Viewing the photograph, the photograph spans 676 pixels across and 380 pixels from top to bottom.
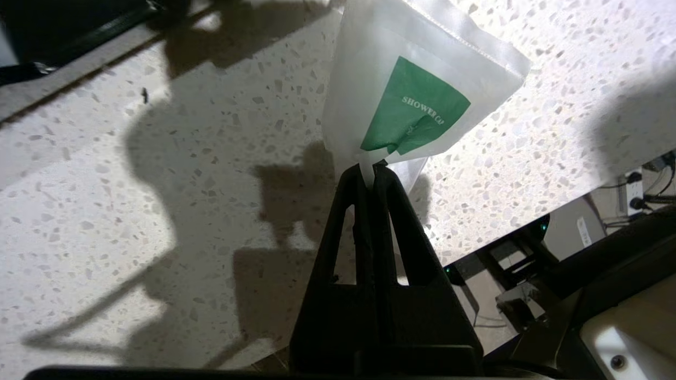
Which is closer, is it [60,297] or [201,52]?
[201,52]

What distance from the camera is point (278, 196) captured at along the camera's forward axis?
161 millimetres

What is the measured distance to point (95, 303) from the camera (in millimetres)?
170

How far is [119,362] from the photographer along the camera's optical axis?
183 millimetres

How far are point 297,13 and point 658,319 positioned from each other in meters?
0.288

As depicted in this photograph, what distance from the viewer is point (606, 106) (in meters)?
0.162

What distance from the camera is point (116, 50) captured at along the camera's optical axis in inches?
5.29

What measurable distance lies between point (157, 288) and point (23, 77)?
102mm

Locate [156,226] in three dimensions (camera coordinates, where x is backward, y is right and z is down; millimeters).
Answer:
(-160, -82, 17)

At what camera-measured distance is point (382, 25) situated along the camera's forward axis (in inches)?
4.06

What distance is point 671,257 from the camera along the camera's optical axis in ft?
0.891

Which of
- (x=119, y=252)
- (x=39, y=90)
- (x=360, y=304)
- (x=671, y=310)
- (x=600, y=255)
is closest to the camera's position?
(x=360, y=304)

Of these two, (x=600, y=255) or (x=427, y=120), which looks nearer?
(x=427, y=120)

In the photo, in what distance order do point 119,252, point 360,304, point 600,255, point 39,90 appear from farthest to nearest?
point 600,255 > point 119,252 > point 39,90 > point 360,304

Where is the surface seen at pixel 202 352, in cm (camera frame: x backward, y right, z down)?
(-18.7, -7.2, 8.7)

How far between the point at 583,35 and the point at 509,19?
0.035 meters

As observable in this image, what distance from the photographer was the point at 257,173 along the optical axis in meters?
0.157

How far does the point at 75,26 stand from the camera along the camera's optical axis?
121 millimetres

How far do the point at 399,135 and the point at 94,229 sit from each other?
0.141 metres

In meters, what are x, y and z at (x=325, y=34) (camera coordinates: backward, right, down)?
(-0.140, -0.005, -0.062)

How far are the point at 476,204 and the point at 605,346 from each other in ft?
0.581

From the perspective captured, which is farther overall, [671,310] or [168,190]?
[671,310]

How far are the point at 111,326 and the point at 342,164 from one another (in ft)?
0.484
